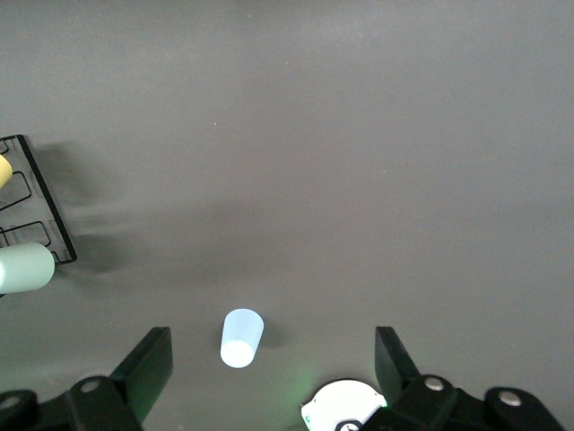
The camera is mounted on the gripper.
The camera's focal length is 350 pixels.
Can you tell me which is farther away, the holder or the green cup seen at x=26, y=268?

holder

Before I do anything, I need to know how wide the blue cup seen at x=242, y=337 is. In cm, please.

6.8

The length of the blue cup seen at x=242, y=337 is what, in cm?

10.6

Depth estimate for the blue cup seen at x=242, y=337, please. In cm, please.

59.2

